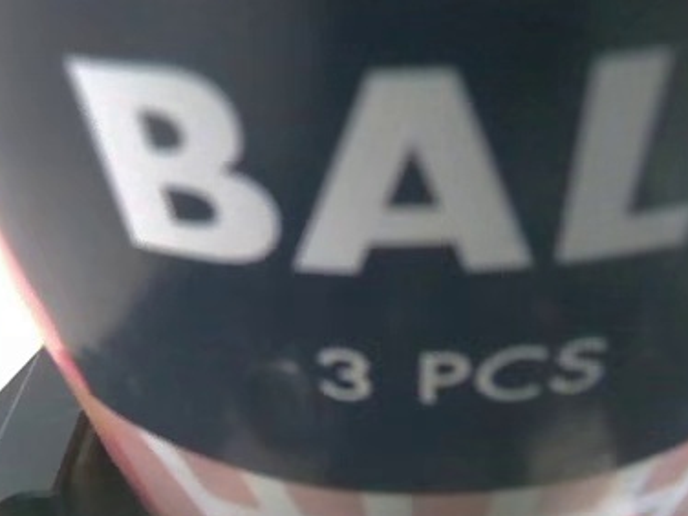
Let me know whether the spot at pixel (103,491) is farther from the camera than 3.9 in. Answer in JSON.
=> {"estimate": false}
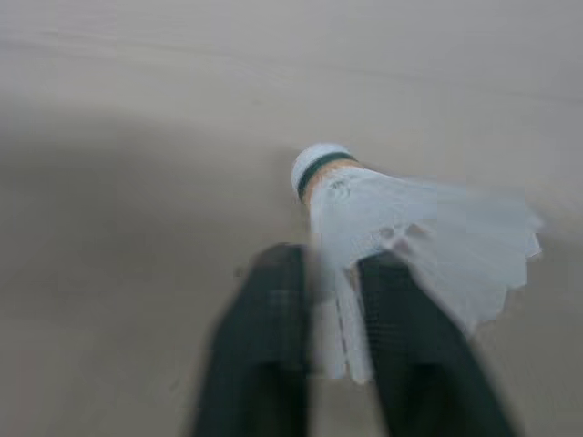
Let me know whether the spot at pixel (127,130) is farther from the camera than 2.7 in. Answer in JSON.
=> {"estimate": true}
